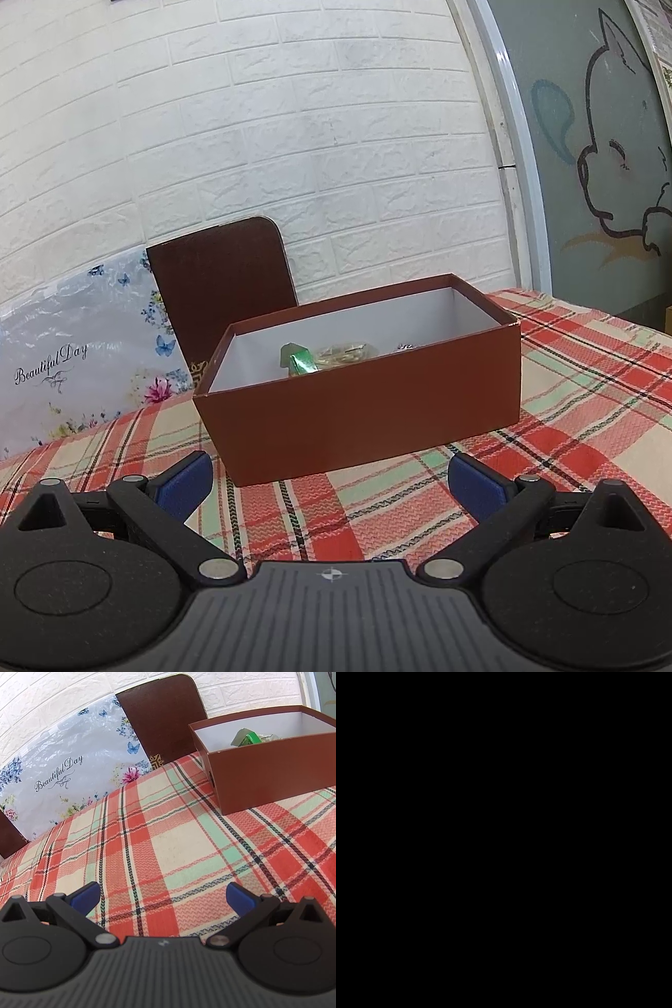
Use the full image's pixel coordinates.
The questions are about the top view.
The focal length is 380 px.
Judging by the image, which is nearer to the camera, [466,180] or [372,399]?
[372,399]

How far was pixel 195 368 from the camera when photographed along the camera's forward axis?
1.974ft

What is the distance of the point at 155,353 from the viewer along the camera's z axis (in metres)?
0.577

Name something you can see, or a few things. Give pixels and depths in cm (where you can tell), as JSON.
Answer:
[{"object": "pale crinkled packet", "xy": [345, 354]}, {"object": "brown box", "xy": [372, 409], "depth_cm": 30.8}]

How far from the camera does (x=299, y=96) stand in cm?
56.9

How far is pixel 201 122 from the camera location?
53.5 centimetres

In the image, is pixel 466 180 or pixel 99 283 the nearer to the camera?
pixel 99 283

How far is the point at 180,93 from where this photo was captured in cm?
50.8

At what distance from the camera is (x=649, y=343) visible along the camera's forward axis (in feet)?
1.202

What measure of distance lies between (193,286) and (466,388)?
446 mm

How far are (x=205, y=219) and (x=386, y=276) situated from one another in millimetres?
335

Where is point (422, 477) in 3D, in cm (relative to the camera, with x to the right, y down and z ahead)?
(7.2, 11.5, 29.5)

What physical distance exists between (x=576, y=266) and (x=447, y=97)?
1.660ft

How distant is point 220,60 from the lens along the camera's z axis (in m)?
0.510

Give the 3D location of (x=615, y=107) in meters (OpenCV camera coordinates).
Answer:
(0.808, -0.688, 0.743)

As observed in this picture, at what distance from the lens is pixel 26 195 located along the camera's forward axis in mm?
464

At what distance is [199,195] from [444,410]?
496 millimetres

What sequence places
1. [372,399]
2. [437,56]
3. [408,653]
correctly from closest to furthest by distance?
[408,653]
[372,399]
[437,56]
